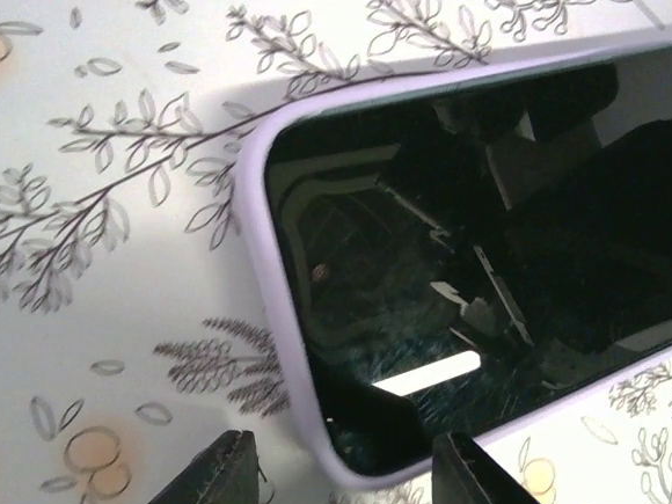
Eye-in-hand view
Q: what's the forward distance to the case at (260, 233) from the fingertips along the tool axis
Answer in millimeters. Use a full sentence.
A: To be level with the case at (260, 233), the gripper must still advance 13 mm.
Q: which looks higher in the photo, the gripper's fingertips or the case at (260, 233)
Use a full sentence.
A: In the photo, the case at (260, 233) appears higher than the gripper's fingertips.
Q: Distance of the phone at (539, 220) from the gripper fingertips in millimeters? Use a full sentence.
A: Right now, the phone at (539, 220) is 65 mm from the gripper tips.
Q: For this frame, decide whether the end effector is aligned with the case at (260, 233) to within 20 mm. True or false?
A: False.
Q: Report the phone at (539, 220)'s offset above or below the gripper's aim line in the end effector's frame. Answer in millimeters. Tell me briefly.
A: Shift 36 mm up.
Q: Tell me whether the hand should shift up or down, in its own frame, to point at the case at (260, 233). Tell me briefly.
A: It's up.
